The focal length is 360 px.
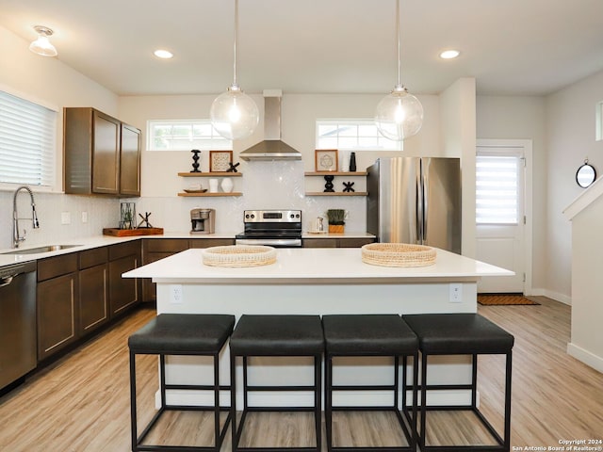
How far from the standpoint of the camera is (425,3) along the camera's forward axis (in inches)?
106

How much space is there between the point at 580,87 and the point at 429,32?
2.59 m

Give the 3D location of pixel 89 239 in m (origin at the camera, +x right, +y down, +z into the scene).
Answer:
(-2.25, 0.15, 3.83)

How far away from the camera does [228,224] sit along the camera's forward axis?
488cm

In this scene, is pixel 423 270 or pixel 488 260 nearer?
pixel 423 270

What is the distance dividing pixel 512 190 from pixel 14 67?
577 centimetres

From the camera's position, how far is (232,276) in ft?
5.79

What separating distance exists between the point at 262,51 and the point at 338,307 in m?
2.67

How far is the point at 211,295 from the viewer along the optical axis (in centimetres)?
212

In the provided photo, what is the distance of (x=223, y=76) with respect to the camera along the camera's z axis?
415cm

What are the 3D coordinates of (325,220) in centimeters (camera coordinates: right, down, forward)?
(32, -7, 483)

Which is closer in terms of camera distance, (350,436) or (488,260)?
(350,436)

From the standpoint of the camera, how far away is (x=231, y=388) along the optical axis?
66.2 inches

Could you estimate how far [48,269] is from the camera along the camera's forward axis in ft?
8.77

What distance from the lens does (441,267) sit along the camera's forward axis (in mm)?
1967

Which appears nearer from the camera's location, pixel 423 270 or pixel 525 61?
pixel 423 270

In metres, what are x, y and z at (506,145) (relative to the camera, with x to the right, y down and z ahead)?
(2.81, -1.11, 4.93)

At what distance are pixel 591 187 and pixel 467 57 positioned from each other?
5.76 ft

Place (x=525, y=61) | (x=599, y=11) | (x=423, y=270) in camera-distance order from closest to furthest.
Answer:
(x=423, y=270) < (x=599, y=11) < (x=525, y=61)

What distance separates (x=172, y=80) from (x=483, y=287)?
488cm

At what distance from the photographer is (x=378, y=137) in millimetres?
4930

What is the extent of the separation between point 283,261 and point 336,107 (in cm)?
324

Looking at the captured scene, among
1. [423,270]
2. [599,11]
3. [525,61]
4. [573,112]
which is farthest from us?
[573,112]
